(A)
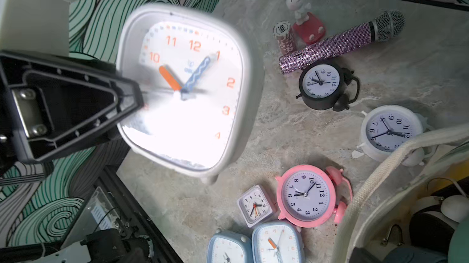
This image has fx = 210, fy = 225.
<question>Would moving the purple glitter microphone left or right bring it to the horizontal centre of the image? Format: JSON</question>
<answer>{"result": "left"}</answer>
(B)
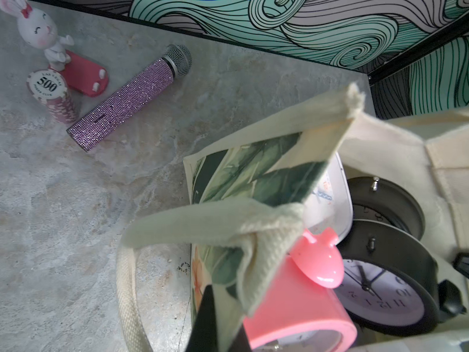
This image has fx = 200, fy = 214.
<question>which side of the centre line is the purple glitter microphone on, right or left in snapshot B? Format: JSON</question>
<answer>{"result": "left"}</answer>
